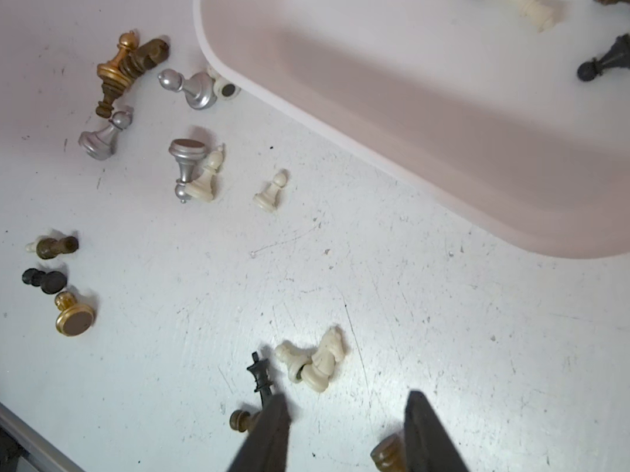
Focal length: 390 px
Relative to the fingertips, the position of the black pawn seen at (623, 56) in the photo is higher.
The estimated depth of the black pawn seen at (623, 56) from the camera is 7.3 inches.
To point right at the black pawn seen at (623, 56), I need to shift 5.0 inches to the right and 2.3 inches up.
